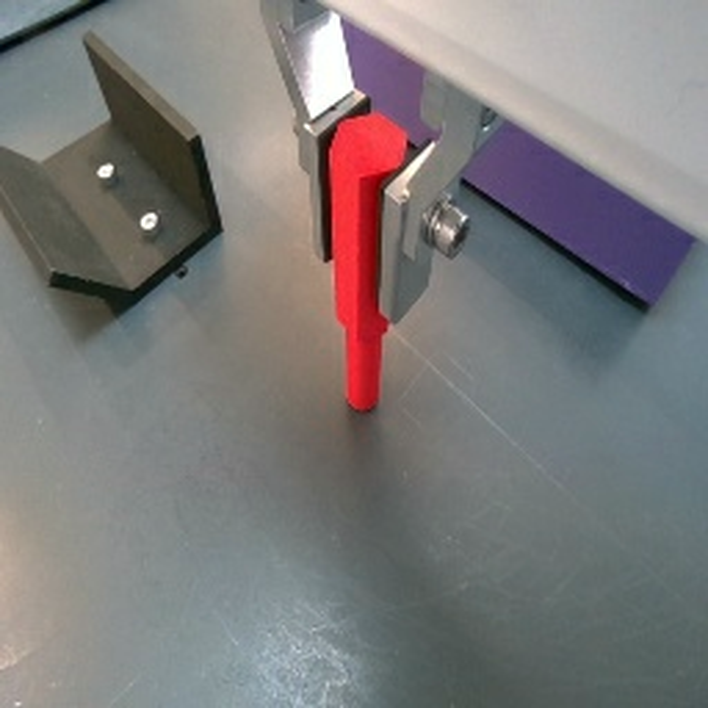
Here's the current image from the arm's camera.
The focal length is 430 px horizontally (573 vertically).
Prompt: Tell me the distance from the camera to the spot at pixel [145, 219]. A rough figure will do.
Response: 238 mm

Prompt: Tell me the distance from the viewpoint to the spot at pixel [701, 526]. A rough figure will do.
Response: 169 mm

Prompt: What's the z-distance of the spot at pixel [598, 477] from the camera? A rough figure will do.
Response: 179 mm

Prompt: is the spot at pixel [114, 316] behind the spot at pixel [316, 175] depth-wise
Response: yes

Prompt: Say the depth of the spot at pixel [327, 399]. A rough figure will do.
Response: 199 mm

